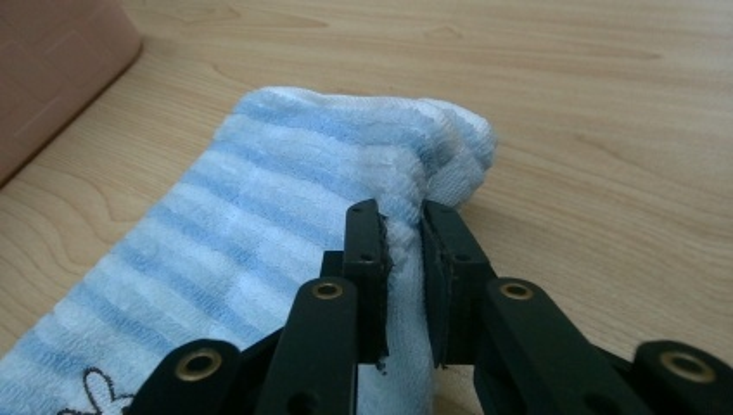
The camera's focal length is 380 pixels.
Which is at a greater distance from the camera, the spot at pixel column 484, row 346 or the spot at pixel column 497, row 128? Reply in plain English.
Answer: That would be the spot at pixel column 497, row 128.
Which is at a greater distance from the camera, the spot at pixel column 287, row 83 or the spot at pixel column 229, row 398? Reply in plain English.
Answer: That would be the spot at pixel column 287, row 83.
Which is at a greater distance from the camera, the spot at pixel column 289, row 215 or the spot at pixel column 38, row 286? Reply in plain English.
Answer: That would be the spot at pixel column 38, row 286.
